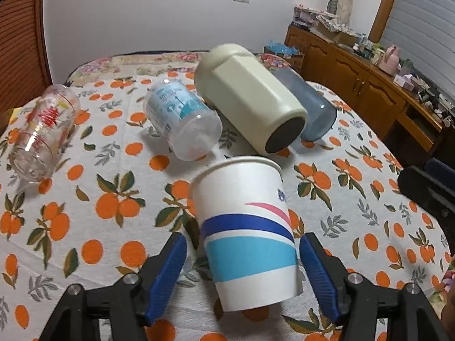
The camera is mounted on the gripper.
(1) Hey, can you tell me whether the orange-print cloth seen at (113, 200) is closer to the camera or farther from it than the white paper cup?
Solution: Farther
(2) Does the white paper cup have a width smaller than 9.6 cm?
Solution: Yes
(3) Pretend the robot grabs the orange-print cloth seen at (113, 200) and brings it to the white paper cup. Does the gripper carry it left or right in the frame?
Solution: Right
